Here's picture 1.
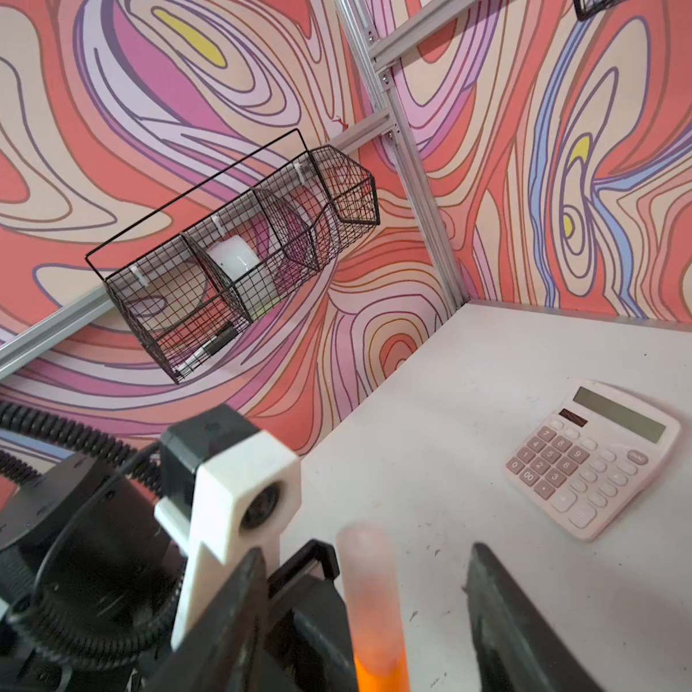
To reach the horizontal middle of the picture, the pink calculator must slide left.
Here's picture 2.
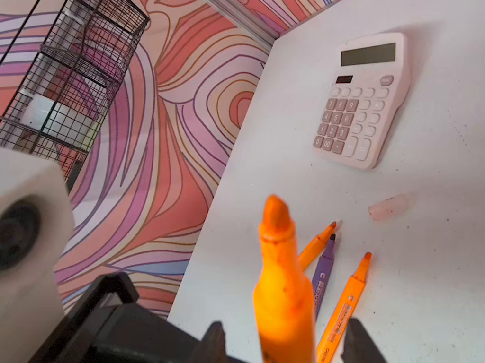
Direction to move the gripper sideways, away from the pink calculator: left.
